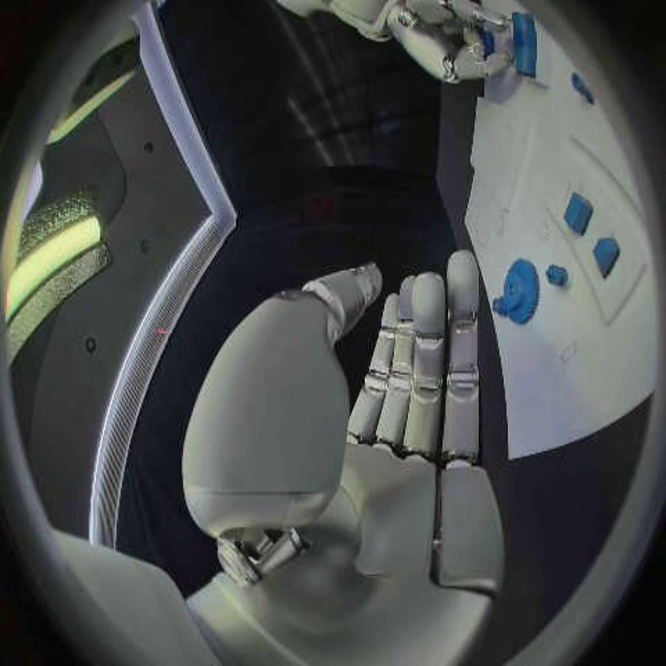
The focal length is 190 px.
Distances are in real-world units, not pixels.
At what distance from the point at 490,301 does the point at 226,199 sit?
7.473 ft

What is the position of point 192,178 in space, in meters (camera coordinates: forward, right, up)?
(1.228, -1.346, 1.164)

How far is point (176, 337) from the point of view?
1.019m

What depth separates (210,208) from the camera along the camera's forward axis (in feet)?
4.699

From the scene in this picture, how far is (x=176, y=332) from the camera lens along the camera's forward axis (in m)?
1.045

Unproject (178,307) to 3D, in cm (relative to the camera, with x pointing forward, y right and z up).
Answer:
(105.1, -111.3, 14.6)

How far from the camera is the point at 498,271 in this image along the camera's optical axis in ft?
0.704

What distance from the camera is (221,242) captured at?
1.489 m

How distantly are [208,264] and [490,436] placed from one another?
1.815 metres

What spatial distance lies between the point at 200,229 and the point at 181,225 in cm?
18.7

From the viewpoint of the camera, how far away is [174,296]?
3.378ft

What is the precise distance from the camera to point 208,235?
1368 mm

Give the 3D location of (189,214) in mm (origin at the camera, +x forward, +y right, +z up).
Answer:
(1210, -1263, 821)

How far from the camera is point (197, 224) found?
128.9 centimetres

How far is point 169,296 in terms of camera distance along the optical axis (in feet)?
3.289

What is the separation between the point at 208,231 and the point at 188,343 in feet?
2.998
